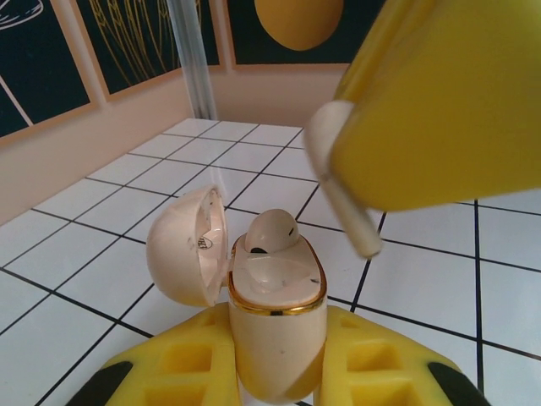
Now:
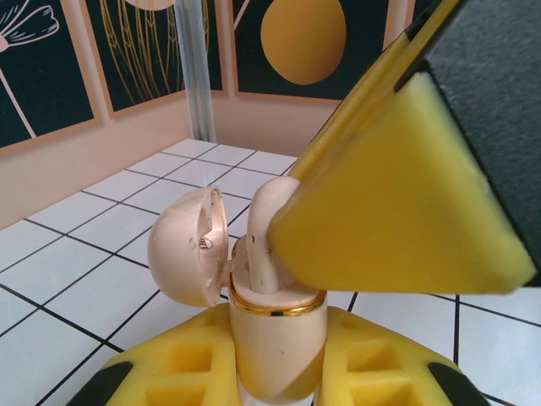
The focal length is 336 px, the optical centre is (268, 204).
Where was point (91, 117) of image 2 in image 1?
[87, 101]
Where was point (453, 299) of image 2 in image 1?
[473, 256]
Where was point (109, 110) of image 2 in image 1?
[105, 93]
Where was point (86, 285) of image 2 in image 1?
[96, 268]
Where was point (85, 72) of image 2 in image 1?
[76, 54]
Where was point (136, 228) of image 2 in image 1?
[142, 209]
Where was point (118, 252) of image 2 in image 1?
[126, 234]
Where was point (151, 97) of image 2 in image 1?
[147, 77]
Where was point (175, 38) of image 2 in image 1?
[166, 13]
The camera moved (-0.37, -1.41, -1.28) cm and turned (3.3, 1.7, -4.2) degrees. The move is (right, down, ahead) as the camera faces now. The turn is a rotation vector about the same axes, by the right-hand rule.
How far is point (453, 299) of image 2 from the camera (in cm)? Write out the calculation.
In image 1: (473, 256)
Lens distortion: small
With the camera's turn undone = (473, 256) rotated by (-3.3, -1.7, 4.2) degrees = (457, 289)
Parallax in y = 289 − 299 = -10 px
Pixels from centre = 289 − 204 = 85 px
Depth = (focal length × move down − pixels from centre × move ahead) ÷ parallax = (336 × (-1.41) − 85 × (-1.28)) ÷ (-10) = (-473.76 − (-108.8)) ÷ (-10) = -364.96 ÷ (-10) = 36.5 cm
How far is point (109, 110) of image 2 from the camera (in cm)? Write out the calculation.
In image 1: (105, 93)
Lens distortion: small
With the camera's turn undone = (105, 93) rotated by (-3.3, -1.7, 4.2) degrees = (104, 101)
Parallax in y = 101 − 110 = -9 px, too small to triangulate
Estimated depth ≈ 61.1 cm
